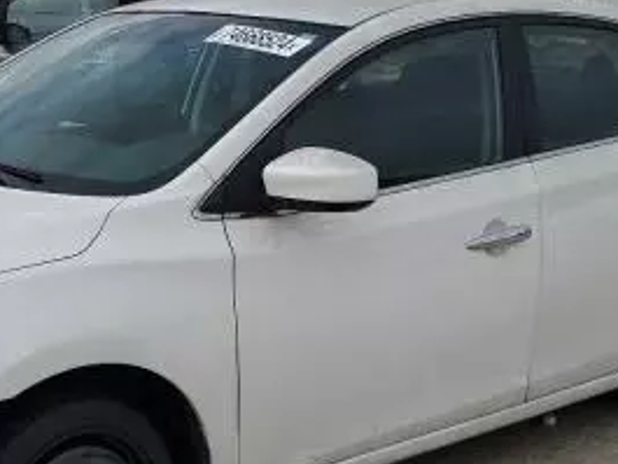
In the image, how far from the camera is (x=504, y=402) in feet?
13.7

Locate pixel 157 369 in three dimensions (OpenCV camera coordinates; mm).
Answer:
(-369, 335, 3172)

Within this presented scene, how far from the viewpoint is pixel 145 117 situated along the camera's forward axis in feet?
12.3

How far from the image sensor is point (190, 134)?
11.8 ft

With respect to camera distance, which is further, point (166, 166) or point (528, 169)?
point (528, 169)

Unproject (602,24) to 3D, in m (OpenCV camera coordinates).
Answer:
(1.01, -0.71, 4.73)

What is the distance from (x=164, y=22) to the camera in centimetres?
426

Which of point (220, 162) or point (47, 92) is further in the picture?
point (47, 92)

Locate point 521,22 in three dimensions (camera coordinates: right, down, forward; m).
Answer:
(0.68, -0.68, 4.39)

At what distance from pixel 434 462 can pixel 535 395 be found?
49 cm

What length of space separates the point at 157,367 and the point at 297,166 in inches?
24.4

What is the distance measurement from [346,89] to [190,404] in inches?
41.5

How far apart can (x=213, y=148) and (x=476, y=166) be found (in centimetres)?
97

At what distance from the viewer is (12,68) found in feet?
14.5

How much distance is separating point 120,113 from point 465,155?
1.06 meters

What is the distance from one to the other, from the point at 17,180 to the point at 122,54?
2.61 feet

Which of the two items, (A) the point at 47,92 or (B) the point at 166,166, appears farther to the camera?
(A) the point at 47,92

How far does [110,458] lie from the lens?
3182mm

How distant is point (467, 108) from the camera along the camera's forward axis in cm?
415

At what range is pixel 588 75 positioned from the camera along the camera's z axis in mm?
4588

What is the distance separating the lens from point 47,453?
3.02 m
